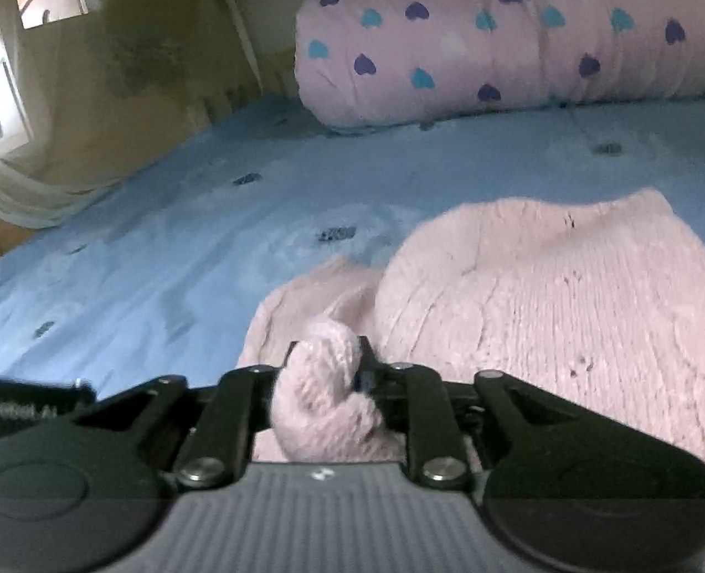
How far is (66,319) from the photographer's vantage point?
16.47 inches

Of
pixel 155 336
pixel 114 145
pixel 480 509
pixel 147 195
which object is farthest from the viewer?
pixel 114 145

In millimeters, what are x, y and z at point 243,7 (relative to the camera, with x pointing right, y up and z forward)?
(-407, 1068, 1280)

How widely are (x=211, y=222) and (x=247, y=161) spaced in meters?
0.361

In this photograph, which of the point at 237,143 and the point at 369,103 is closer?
the point at 369,103

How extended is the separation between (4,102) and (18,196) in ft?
0.891

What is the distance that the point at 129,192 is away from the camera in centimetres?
89.9

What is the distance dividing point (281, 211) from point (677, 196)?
18.03 inches

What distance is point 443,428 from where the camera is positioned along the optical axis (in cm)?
7.3

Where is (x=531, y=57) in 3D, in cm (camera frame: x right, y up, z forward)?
(30.1, 36.6, 55.3)

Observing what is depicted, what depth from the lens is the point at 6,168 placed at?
0.649 metres

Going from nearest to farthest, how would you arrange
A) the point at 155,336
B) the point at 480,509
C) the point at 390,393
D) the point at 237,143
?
the point at 480,509, the point at 390,393, the point at 155,336, the point at 237,143

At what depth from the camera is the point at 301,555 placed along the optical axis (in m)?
0.042

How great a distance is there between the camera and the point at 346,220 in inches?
17.12

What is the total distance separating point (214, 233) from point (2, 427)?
45.2 cm

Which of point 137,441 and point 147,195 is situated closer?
point 137,441

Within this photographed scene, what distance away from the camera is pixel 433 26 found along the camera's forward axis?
0.591 meters

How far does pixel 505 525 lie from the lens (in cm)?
4.6

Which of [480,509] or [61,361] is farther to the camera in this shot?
[61,361]

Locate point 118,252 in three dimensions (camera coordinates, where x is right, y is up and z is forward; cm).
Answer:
(-37.0, 4.9, 57.7)

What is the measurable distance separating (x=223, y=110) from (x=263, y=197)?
96.3cm

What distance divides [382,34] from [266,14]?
36.87 inches

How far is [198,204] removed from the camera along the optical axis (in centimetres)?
66.9
